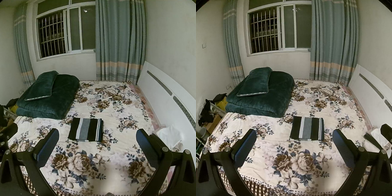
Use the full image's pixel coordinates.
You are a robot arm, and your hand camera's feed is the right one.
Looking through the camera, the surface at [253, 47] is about 175.7 centimetres away.
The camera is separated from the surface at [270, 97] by 98.3 centimetres.
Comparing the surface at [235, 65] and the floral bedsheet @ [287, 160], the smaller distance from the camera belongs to the floral bedsheet @ [287, 160].
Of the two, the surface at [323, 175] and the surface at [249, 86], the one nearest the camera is the surface at [323, 175].
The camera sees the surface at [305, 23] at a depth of 130.3 centimetres.
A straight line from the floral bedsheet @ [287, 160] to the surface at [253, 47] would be 221.3 centimetres long.
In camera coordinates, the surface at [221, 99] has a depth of 137.6 centimetres.
